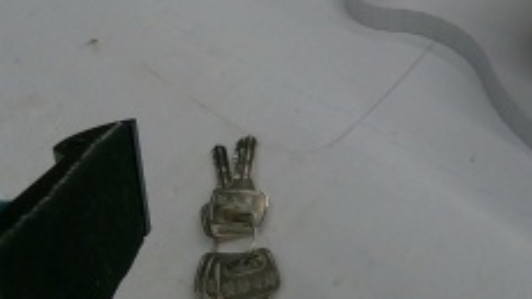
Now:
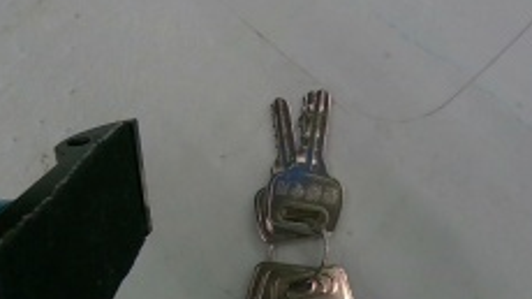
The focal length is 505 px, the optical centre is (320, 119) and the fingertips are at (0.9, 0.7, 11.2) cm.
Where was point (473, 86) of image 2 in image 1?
[360, 124]
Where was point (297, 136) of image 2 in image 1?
[232, 167]
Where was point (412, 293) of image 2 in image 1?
[323, 263]
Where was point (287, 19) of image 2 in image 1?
[223, 94]
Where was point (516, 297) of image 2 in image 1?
[401, 258]
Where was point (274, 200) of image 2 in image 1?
[215, 208]
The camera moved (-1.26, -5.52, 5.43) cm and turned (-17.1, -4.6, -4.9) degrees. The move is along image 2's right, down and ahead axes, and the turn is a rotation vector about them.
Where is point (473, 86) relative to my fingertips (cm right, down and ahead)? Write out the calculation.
Match in image 1: (360, 124)
Lens distortion: small
With the camera's turn undone = (360, 124) rotated by (17.1, 4.6, 4.9) degrees = (410, -26)
Shift in y = -26 − 86 = -112 px
Pixels from centre = -26 − 119 = -145 px
Depth = (focal length × move down − pixels from centre × move ahead) / shift = (505 × (-5.52) − (-145) × 5.43) / (-112) = (-2787.6 − (-787.35)) / (-112) = -2000.25 / (-112) = 17.9 cm
Right of the camera = (x − centre x) × depth / focal length = (473 − 320) × 17.9 / 505 = 5.4 cm
Down from the camera = (y − centre y) × depth / focal length = (86 − 119) × 17.9 / 505 = -1.2 cm
From the fingertips = (right, down, depth) − fingertips = (5.4, -1.2, 17.9) − (0.9, 0.7, 11.2) = (4.5, -1.9, 6.7) cm
Would closing now pinch that exact spot? no
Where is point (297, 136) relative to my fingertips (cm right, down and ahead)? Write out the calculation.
Match in image 1: (232, 167)
Lens distortion: small
With the camera's turn undone = (232, 167) rotated by (17.1, 4.6, 4.9) degrees = (275, 9)
Shift in y = 9 − 136 = -127 px
Pixels from centre = 9 − 119 = -110 px
Depth = (focal length × move down − pixels from centre × move ahead) / shift = (505 × (-5.52) − (-110) × 5.43) / (-127) = (-2787.6 − (-597.3)) / (-127) = -2190.3 / (-127) = 17.2 cm
Right of the camera = (x − centre x) × depth / focal length = (297 − 320) × 17.2 / 505 = -0.8 cm
Down from the camera = (y − centre y) × depth / focal length = (136 − 119) × 17.2 / 505 = 0.6 cm
From the fingertips = (right, down, depth) − fingertips = (-0.8, 0.6, 17.2) − (0.9, 0.7, 11.2) = (-1.7, -0.1, 6.0) cm
Would closing now pinch that exact spot? no
